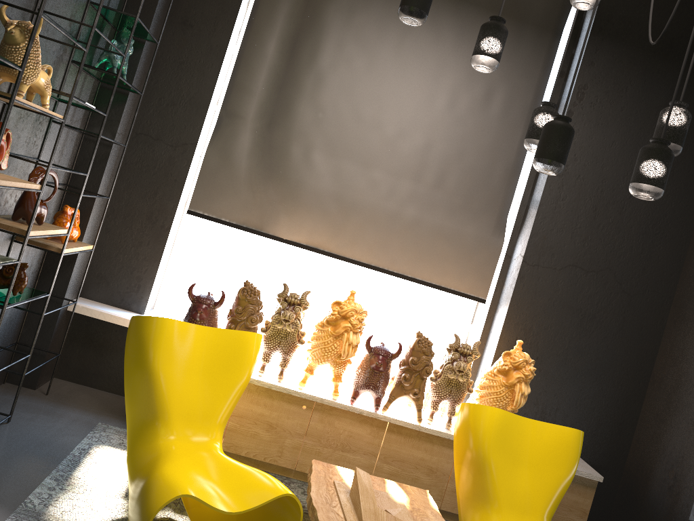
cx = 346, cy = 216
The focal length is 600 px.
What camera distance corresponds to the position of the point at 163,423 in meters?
2.65

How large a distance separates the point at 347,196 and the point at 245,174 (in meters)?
0.72

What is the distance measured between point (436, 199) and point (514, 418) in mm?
1686

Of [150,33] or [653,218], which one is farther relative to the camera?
[653,218]

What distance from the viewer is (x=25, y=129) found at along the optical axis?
117 inches

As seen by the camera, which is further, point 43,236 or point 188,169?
point 188,169

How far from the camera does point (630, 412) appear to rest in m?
4.12

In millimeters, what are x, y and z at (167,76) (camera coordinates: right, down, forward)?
(-1221, -954, 4067)

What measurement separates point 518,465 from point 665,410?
5.10 feet

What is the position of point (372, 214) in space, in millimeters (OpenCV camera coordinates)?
(177, -16, 4180)

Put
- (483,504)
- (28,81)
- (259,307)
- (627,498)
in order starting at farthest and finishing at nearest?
(627,498) → (259,307) → (483,504) → (28,81)

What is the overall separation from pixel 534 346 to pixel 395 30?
7.80 ft

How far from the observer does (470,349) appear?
3.57 m

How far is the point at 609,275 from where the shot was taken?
4.11 meters

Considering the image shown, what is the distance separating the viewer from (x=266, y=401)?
352 cm

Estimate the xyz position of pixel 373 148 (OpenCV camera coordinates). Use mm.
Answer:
(182, -476, 4192)

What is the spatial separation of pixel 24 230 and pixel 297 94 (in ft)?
6.57

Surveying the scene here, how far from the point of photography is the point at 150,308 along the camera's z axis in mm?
4218

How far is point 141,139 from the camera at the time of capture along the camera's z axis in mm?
4052

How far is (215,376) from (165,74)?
2195 millimetres

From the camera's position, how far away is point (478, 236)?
4.24 metres

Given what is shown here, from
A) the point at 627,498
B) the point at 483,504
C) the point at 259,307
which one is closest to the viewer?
the point at 483,504

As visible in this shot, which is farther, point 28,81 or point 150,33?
point 150,33
